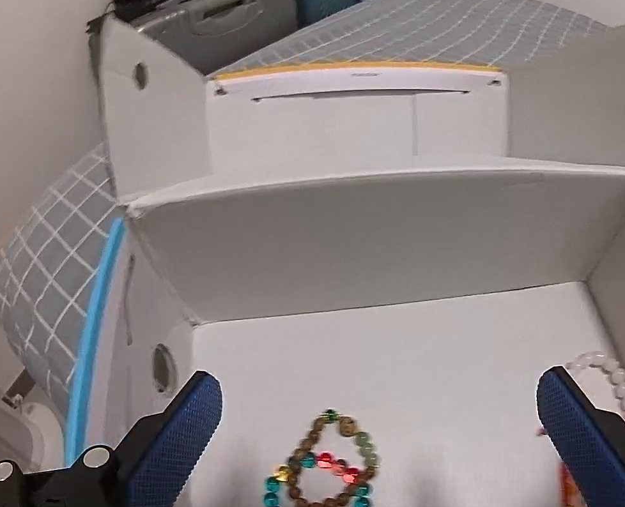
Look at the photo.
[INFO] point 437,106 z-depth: 0.404 m
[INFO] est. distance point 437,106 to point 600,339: 0.298 m
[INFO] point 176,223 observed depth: 0.212 m
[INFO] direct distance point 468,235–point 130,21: 0.757 m
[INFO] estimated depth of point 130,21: 0.620 m
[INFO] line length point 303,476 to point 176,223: 0.165 m
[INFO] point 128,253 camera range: 0.199 m
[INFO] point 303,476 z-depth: 0.211 m
